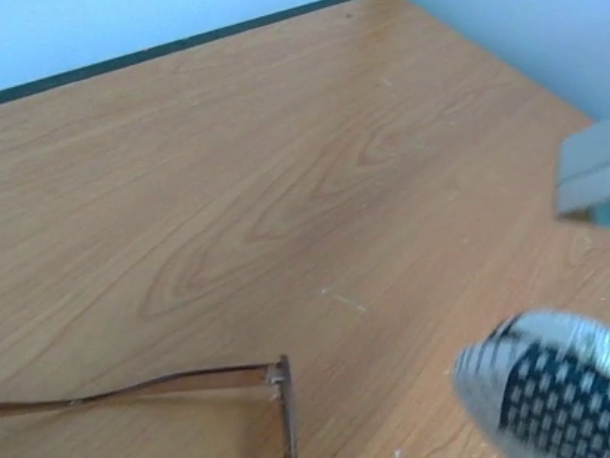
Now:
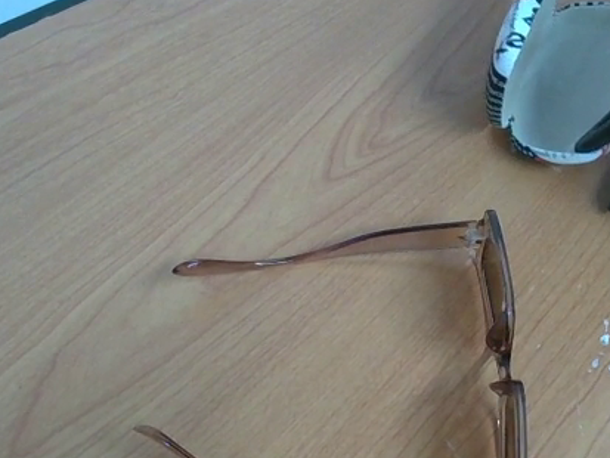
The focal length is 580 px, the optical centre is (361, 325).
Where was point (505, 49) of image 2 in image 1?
moved
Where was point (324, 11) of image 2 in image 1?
[157, 156]
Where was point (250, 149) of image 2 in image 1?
[65, 287]
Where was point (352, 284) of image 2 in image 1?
[154, 422]
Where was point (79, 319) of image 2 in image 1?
out of view
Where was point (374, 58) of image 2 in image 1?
[201, 202]
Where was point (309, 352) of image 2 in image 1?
out of view
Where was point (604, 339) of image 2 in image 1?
out of view
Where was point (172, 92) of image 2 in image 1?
out of view
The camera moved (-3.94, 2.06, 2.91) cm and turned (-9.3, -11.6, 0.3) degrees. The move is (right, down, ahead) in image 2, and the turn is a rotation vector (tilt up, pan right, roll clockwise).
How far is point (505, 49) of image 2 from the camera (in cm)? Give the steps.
Match in image 1: it moved, so can't triangulate
Depth ≈ 30.2 cm
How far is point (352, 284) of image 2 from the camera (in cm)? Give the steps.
Match in image 1: (154, 422)
Lens distortion: small
Without the rotation = (154, 422) rotated by (9.3, 11.6, -0.3) degrees = (281, 325)
Disparity in x = 281 − 352 = -71 px
Pixels from centre = 281 − 361 = -80 px
Depth = (focal length × move right − pixels from centre × move ahead) / disparity = (580 × (-3.94) − (-80) × 2.91) / (-71) = (-2285.2 − (-232.8)) / (-71) = -2052.4 / (-71) = 28.9 cm
